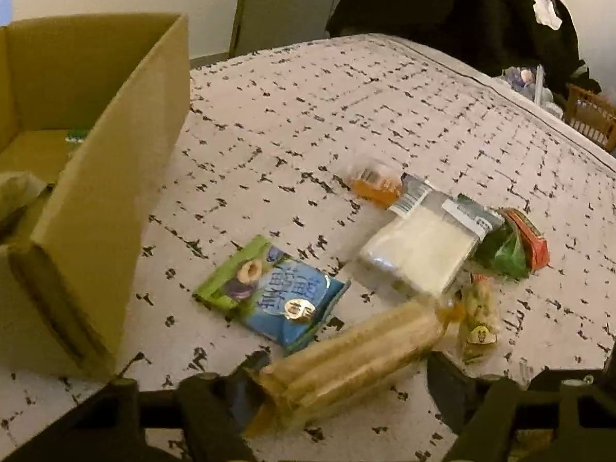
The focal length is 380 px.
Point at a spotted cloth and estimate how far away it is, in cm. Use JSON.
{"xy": [405, 94], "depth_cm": 38.9}
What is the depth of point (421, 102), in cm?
37.9
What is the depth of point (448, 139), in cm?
34.0
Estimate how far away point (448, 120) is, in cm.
36.6
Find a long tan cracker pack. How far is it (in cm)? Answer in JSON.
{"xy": [354, 362], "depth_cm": 13.7}
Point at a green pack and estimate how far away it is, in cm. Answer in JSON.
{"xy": [503, 248], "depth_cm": 21.1}
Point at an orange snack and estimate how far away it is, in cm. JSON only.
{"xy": [375, 181], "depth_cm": 24.4}
